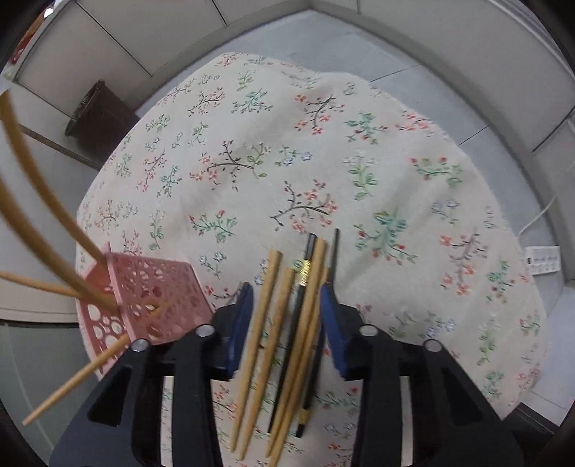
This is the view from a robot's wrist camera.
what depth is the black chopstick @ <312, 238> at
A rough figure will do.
Around 17cm
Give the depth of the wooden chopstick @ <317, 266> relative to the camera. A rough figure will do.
Around 17cm
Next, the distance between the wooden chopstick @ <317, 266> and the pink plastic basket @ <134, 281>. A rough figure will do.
Around 14cm
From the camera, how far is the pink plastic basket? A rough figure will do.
Around 12cm
